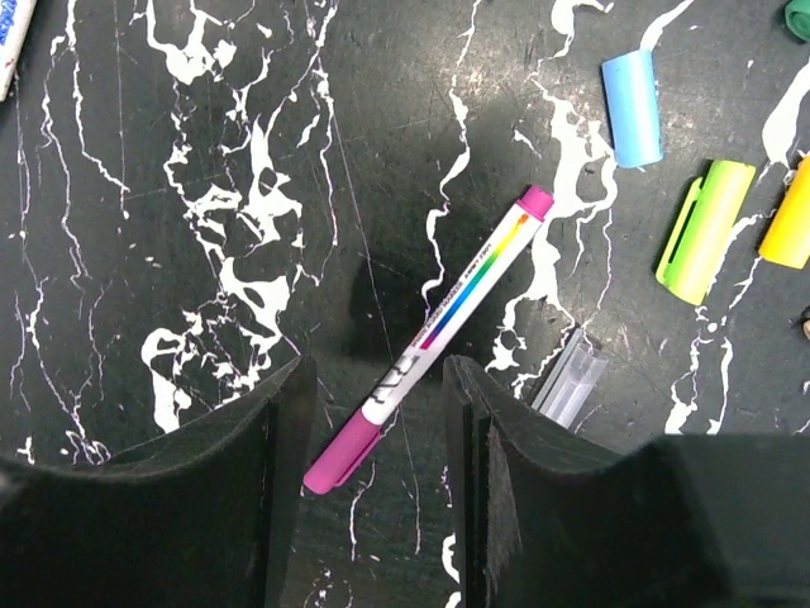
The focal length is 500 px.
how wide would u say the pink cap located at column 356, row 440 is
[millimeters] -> 14 millimetres
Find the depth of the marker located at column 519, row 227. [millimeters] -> 151 millimetres
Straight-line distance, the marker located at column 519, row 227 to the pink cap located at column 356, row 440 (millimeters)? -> 98 millimetres
